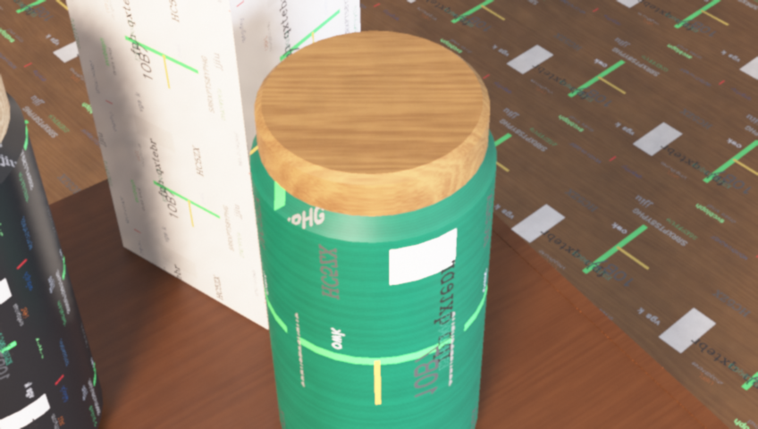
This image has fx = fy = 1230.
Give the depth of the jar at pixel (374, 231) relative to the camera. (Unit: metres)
0.321 meters.

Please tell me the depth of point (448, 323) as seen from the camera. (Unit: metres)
Its depth is about 0.356 meters.

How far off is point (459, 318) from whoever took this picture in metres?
The camera is 0.358 meters from point (459, 318).

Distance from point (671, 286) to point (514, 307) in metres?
The distance is about 0.674 meters.

